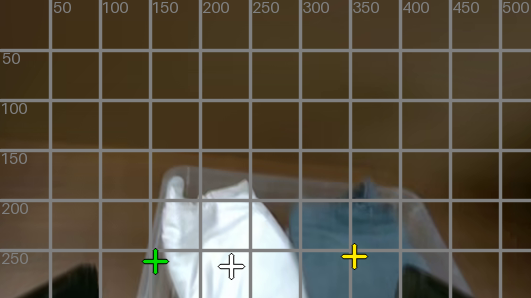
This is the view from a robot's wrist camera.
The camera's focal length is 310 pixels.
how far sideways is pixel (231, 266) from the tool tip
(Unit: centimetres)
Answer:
left 2.1 cm
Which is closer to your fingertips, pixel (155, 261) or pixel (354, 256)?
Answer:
pixel (155, 261)
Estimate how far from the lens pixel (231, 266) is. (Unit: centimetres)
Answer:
34.8 cm
